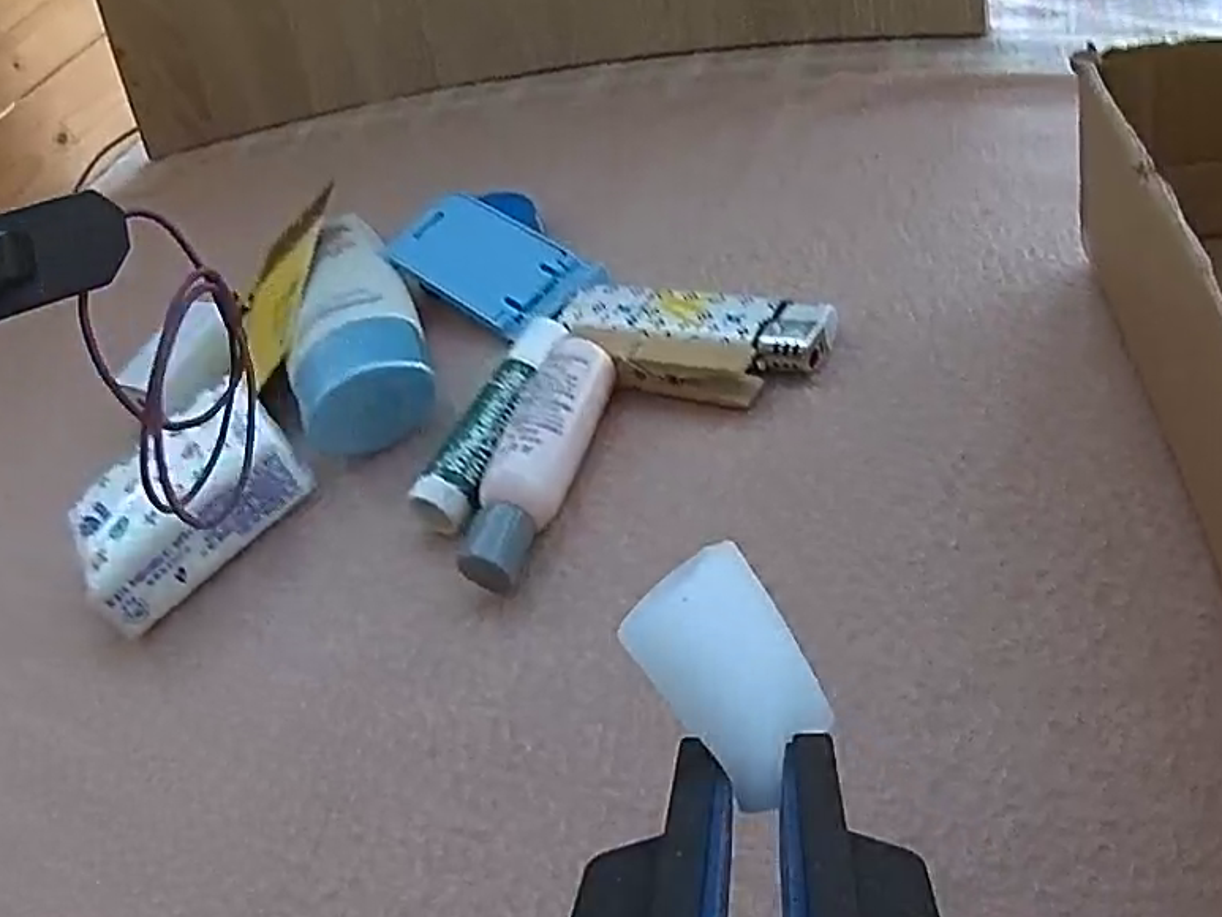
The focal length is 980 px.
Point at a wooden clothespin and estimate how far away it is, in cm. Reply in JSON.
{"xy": [669, 366], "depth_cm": 25.5}
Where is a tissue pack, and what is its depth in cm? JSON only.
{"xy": [192, 494], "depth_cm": 24.1}
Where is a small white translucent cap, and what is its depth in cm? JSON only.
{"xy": [726, 666], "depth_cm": 11.6}
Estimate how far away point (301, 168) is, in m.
0.452
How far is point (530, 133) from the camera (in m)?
0.403
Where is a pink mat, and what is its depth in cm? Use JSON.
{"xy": [367, 807], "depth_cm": 19.9}
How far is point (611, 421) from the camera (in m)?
0.262
